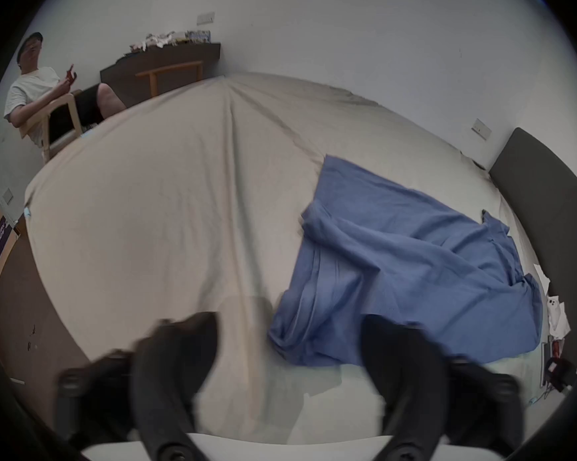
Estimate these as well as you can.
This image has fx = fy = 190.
- What's the z-distance of the spot at pixel (356, 155) from the camera? [cm]
- The depth of the spot at pixel (356, 155) is 37.4 cm.
- What's the z-distance of the spot at pixel (391, 268) from the camera? [cm]
- The depth of the spot at pixel (391, 268) is 18.2 cm.
- What's the z-distance of the spot at pixel (298, 330) from the camera? [cm]
- The depth of the spot at pixel (298, 330) is 13.8 cm.
